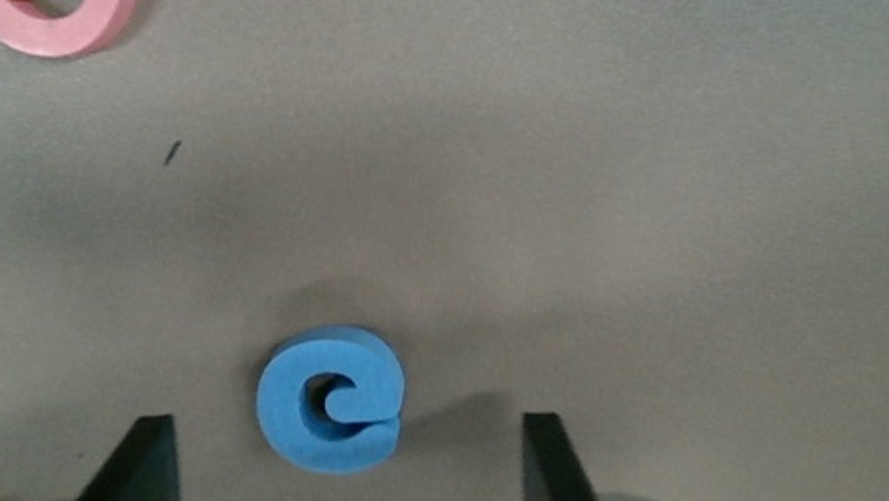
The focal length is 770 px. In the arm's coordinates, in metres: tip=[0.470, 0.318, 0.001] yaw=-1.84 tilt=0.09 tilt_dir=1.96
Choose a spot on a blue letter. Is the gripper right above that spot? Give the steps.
Blue letter: at (332, 399)
Spot straight below the gripper: (348, 442)
Gap right in the image ≈ -0.004 m
Gap up in the image ≈ 0.009 m
Image right, in the arm's axes = (cos(yaw), sin(yaw)) = (cos(-1.84), sin(-1.84)) = (-0.266, -0.964)
Image up, in the arm's axes = (-sin(yaw), cos(yaw)) = (0.964, -0.266)
Move = gap right · image right + gap up · image up = -0.004 · (-0.266, -0.964) + 0.009 · (0.964, -0.266) = (0.010, 0.001) m
New position = tip + move = (0.470, 0.318) + (0.010, 0.001) = (0.480, 0.319) m
Distance to move = √(0.010² + 0.001²) = 0.010 m
Lined up (within 0.02 m)? 0.010 < 0.02, so yes
